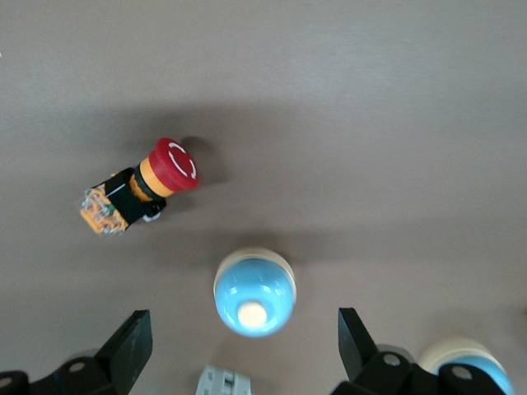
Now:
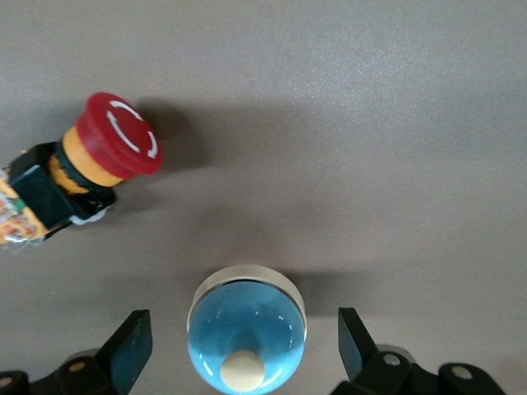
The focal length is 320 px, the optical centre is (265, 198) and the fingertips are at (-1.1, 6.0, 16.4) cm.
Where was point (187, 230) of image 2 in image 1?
[213, 224]
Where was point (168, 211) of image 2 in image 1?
[200, 211]
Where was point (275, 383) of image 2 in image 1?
[272, 324]
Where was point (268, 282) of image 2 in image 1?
[269, 260]
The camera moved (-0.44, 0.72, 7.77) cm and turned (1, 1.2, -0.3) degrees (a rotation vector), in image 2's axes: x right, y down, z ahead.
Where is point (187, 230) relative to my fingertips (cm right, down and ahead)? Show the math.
In image 1: (213, 224)
Lens distortion: small
Corrected for the turn = (213, 224) rotated by (-1, -1.2, 0.3) degrees = (206, 229)
Disparity in x = 206 - 187 = 19 px
Pixels from centre = 206 - 265 = -59 px
Depth = (focal length * move right - pixels from centre * move ahead) / disparity = (320 * (-0.44) - (-59) * 7.77) / 19 = (-140.8 - (-458.43)) / 19 = 317.63 / 19 = 16.7 cm
Right of the camera = (x - centre x) * depth / focal length = (187 - 265) * 16.7 / 320 = -4.1 cm
Down from the camera = (y - centre y) * depth / focal length = (230 - 198) * 16.7 / 320 = 1.7 cm
Offset = (right, down, depth) - fingertips = (-4.1, 1.7, 16.7) - (-1.1, 6.0, 16.4) = (-3.0, -4.3, 0.3) cm
Between the fingers? no
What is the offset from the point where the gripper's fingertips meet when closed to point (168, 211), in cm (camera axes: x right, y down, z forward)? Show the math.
In image 1: (200, 211)
Lens distortion: small
Corrected for the turn = (200, 211) rotated by (-1, -1.2, 0.3) degrees = (193, 216)
Disparity in x = 193 - 168 = 25 px
Pixels from centre = 193 - 265 = -72 px
Depth = (focal length * move right - pixels from centre * move ahead) / disparity = (320 * (-0.44) - (-72) * 7.77) / 25 = (-140.8 - (-559.44)) / 25 = 418.64 / 25 = 16.7 cm
Right of the camera = (x - centre x) * depth / focal length = (168 - 265) * 16.7 / 320 = -5.1 cm
Down from the camera = (y - centre y) * depth / focal length = (211 - 198) * 16.7 / 320 = 0.7 cm
Offset = (right, down, depth) - fingertips = (-5.1, 0.7, 16.7) - (-1.1, 6.0, 16.4) = (-4.0, -5.3, 0.3) cm
Between the fingers? no
